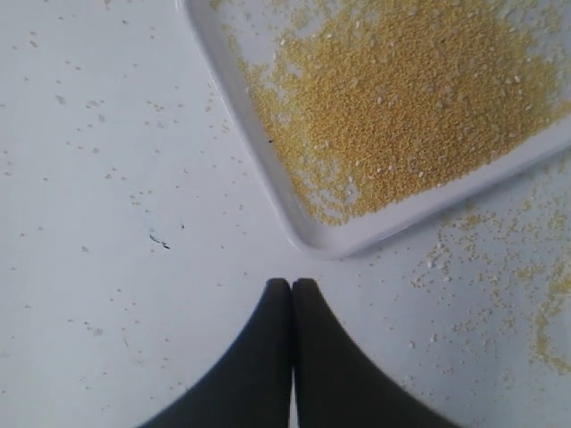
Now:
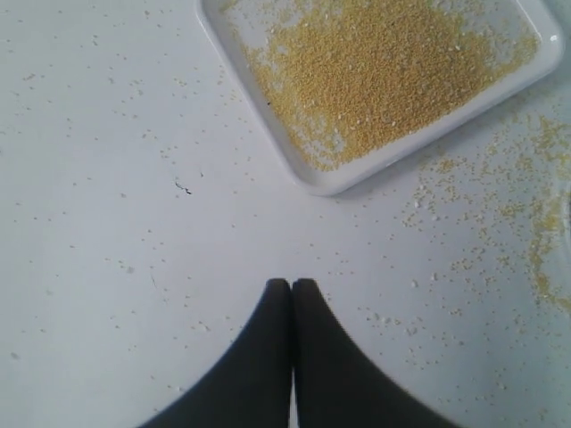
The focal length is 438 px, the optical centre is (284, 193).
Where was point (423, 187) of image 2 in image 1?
[441, 245]
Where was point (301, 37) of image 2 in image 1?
[320, 54]
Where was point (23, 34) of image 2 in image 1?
out of view
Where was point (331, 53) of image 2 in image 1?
[357, 79]
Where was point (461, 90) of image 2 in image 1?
[509, 135]
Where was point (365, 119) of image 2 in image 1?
[387, 168]
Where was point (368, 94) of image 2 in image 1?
[396, 138]
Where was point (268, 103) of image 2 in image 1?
[270, 141]
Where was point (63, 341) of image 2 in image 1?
[32, 402]
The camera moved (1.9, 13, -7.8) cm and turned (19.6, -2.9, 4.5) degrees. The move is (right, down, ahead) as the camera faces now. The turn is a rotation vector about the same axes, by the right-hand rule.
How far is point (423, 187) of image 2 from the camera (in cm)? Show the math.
In image 1: (441, 245)
Lens distortion: small
With the camera's turn undone = (441, 245) rotated by (-19.6, 2.9, -4.5) degrees = (495, 397)
Parallax in y = 397 − 187 = 210 px
Pixels from centre = 397 − 193 = 204 px
Depth = (focal length × move down − pixels from centre × move ahead) / parallax = (438 × 13 − 204 × (-7.8)) / 210 = (5694 − (-1591.2)) / 210 = 7285.2 / 210 = 34.7 cm
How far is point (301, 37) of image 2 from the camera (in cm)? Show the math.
In image 1: (320, 54)
Lens distortion: small
With the camera's turn undone = (320, 54) rotated by (-19.6, 2.9, -4.5) degrees = (336, 205)
Parallax in y = 205 − 37 = 168 px
Pixels from centre = 205 − 193 = 12 px
Depth = (focal length × move down − pixels from centre × move ahead) / parallax = (438 × 13 − 12 × (-7.8)) / 168 = (5694 − (-93.6)) / 168 = 5787.6 / 168 = 34.5 cm
